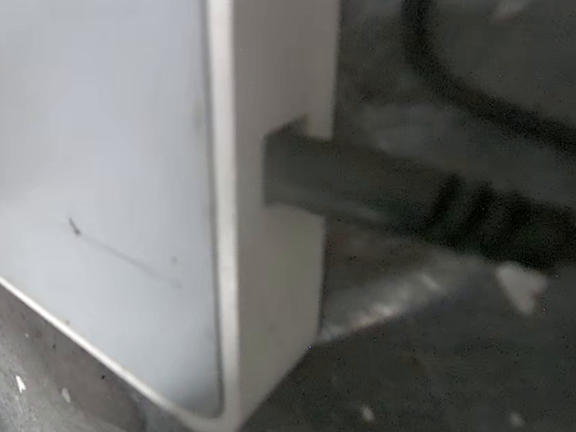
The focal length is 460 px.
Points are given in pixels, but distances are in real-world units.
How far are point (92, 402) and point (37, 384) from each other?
0.050 meters

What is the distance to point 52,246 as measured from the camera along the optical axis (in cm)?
7.6

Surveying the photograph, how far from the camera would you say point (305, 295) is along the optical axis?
0.233 ft

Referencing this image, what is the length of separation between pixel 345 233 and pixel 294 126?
0.020 m

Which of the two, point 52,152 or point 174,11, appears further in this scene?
point 52,152

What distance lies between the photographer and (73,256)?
7.3 cm

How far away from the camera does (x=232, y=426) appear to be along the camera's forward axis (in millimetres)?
65

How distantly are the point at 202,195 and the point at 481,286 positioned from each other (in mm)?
35

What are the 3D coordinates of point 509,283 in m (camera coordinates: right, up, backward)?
(0.024, -0.007, -0.062)

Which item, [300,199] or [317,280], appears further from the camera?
[317,280]

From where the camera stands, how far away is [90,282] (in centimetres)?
7.2

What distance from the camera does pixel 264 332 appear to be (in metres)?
0.063

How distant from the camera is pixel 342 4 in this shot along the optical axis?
0.059 m

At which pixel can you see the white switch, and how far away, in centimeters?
(64, 148), 6.3 centimeters

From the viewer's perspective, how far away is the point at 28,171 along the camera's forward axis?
7.2 centimetres

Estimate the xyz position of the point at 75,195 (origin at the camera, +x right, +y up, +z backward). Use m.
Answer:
(-0.033, 0.003, -0.066)

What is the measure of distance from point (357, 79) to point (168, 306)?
3.7 centimetres
